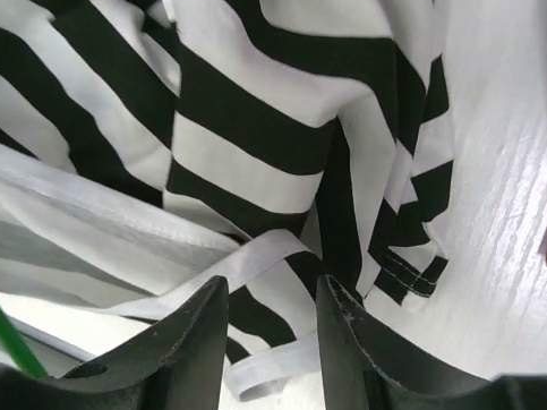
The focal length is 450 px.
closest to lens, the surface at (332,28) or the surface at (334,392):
surface at (334,392)
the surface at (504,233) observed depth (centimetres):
18.4
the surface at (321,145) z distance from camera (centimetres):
14.5
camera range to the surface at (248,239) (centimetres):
17.2
